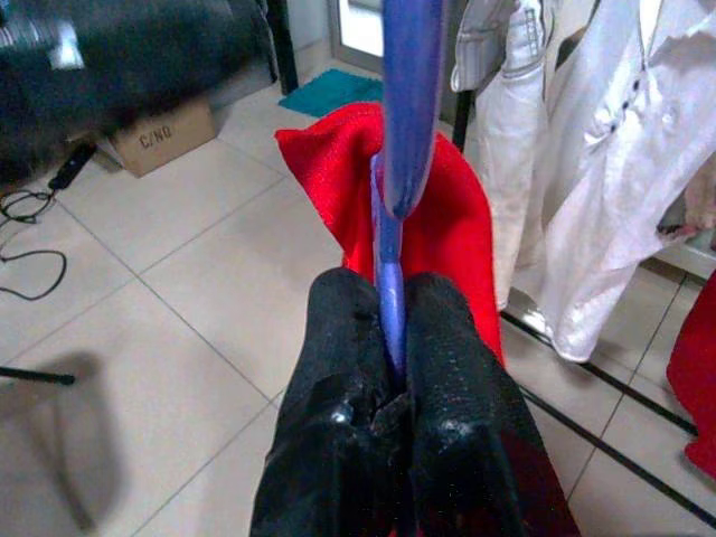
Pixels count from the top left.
Operator: What's the z-distance of the purple stem at (391, 281) from the camera in centimeters?
Robot: 8.0 centimeters
Operator: Please compare pixel (227, 44) and pixel (436, 288) and say which is nearer to the camera.
Robot: pixel (436, 288)
Operator: Pixel (501, 383) is it farther from camera than pixel (90, 476)? True or false?
Robot: false
Operator: How far does the camera sit from pixel (154, 311) in centimeters?
Robot: 114.5 centimeters
Operator: What distance separates pixel (610, 214) from the camera in centimeters?
Robot: 55.9 centimeters
Operator: i need the depth for pixel (59, 314)
[centimeters]
Robot: 118.2 centimeters
Operator: what's the real distance pixel (90, 476) to the purple stem at (391, 281)
[centimeters]
Robot: 106.3 centimeters
